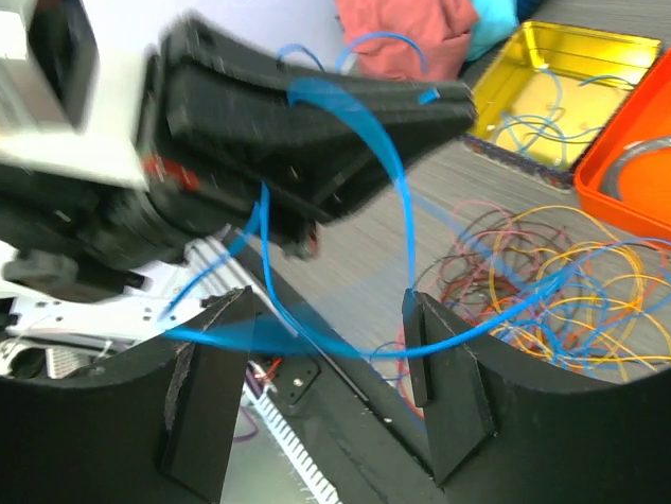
Query: checking depth order, pixel (376,231) or pixel (460,330) nearer the camera? Tell me briefly.
Result: Going with pixel (460,330).
Query: distance pixel (509,284) and pixel (81,42)
Answer in a sentence.
Result: My estimate is 45 cm.
Query: Work out how far pixel (642,336) is from the camera's viewpoint. Answer in a sentence.
Result: That's 39 cm.
